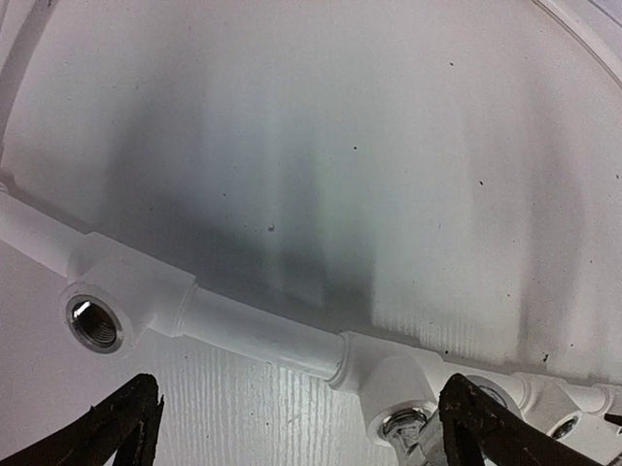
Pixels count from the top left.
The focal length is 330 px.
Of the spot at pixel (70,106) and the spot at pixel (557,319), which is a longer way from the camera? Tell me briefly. the spot at pixel (557,319)
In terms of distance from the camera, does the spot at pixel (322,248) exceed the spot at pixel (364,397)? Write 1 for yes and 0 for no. 1
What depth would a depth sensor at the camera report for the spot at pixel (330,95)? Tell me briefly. Roughly 200 millimetres from the viewpoint.
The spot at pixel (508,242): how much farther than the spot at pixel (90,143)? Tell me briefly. The spot at pixel (508,242) is 45 millimetres farther back.
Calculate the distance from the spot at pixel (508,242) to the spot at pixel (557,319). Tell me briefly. Just about 98 millimetres.
